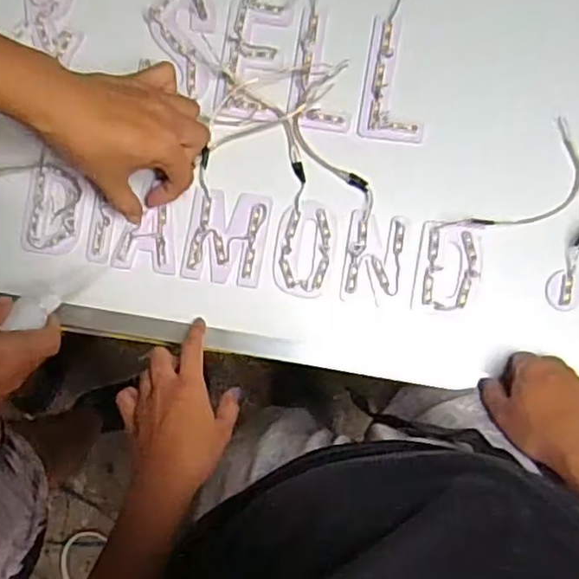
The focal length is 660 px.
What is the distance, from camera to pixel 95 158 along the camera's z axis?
500 millimetres

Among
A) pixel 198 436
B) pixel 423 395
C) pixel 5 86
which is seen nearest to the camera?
pixel 5 86

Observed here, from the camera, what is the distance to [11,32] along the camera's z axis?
1.986 feet

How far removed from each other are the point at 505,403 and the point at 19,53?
1.442 ft

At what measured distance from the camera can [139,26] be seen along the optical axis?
614 mm

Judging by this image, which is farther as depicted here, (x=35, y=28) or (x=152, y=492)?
(x=35, y=28)

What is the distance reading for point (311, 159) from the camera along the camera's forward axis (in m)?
0.596

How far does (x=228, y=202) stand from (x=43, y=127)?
0.581ft

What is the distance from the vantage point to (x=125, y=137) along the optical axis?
502 mm

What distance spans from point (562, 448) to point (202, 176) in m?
0.364

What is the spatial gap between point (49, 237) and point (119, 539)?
0.944 feet

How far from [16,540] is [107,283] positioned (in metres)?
0.305

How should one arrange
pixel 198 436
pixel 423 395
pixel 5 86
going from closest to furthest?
pixel 5 86 < pixel 198 436 < pixel 423 395

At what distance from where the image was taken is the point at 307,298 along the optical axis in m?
0.583

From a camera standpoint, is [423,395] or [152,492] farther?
[423,395]

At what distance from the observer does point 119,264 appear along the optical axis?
590 millimetres

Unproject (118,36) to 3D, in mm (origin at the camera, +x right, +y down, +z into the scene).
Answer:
(-157, -229, 612)

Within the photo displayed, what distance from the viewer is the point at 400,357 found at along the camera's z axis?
0.591 meters

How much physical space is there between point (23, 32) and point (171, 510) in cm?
45.0

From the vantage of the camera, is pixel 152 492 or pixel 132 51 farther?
pixel 132 51

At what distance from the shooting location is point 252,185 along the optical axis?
0.596 metres

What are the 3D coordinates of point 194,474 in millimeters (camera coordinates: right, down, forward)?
(-70, 136, 472)

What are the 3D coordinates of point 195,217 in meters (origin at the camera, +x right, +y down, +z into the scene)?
(-0.085, -0.063, 0.590)
